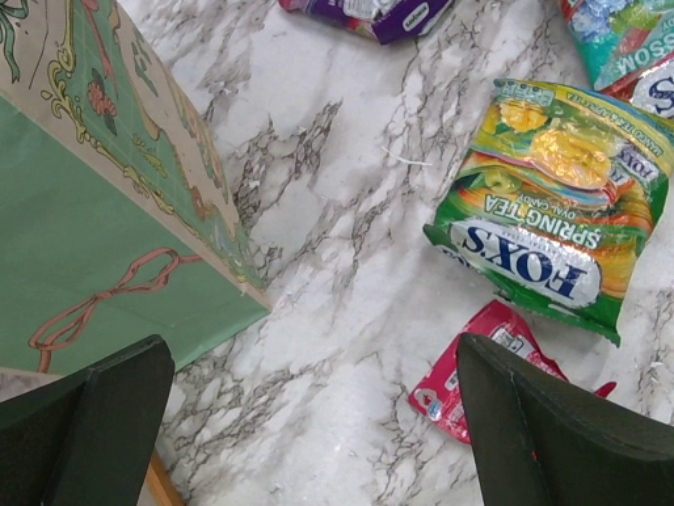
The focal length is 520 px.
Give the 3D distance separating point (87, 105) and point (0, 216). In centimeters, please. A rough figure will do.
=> about 5 centimeters
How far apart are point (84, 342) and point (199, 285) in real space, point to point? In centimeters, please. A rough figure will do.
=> about 7 centimeters
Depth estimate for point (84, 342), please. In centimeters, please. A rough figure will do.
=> about 27 centimeters
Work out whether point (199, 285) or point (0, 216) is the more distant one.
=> point (199, 285)
